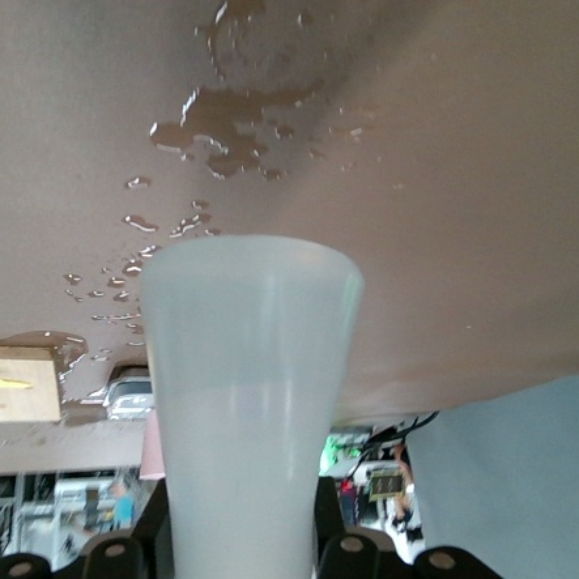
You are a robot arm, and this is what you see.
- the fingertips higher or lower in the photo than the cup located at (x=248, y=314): lower
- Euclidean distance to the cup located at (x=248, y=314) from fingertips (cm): 7.0
